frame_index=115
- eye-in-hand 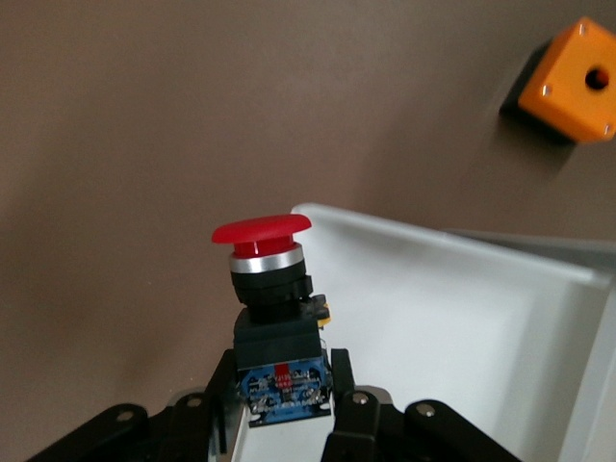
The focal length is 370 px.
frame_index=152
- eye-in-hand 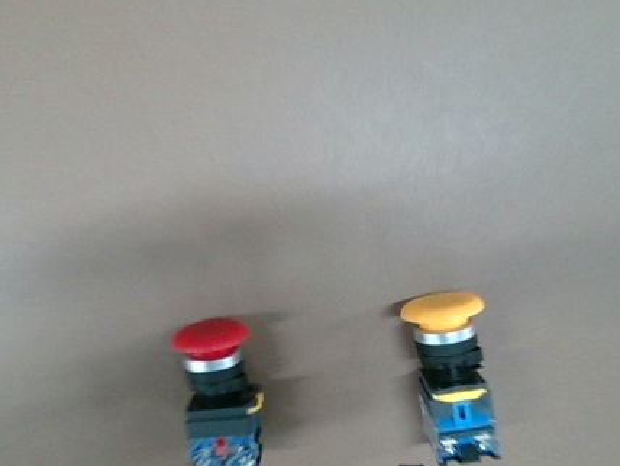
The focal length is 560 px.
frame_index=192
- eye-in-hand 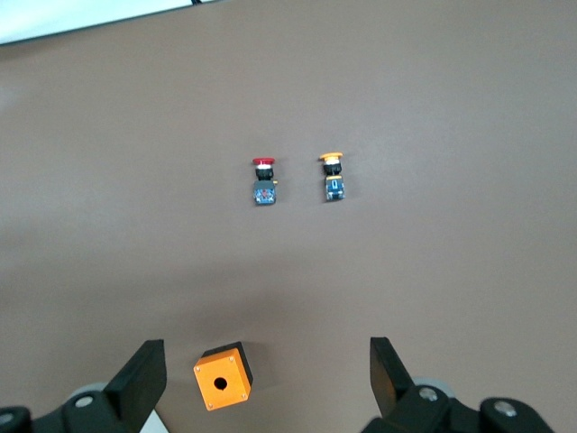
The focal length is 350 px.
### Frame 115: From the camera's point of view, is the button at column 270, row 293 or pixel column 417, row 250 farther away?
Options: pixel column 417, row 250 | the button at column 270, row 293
pixel column 417, row 250

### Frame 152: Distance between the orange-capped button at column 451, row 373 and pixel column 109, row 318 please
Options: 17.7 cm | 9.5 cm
17.7 cm

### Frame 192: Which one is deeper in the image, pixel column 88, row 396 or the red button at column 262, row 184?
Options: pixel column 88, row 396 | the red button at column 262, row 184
the red button at column 262, row 184

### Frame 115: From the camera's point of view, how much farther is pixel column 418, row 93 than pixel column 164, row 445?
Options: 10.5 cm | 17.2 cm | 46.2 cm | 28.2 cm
28.2 cm

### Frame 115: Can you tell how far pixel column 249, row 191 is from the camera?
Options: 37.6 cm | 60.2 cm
37.6 cm

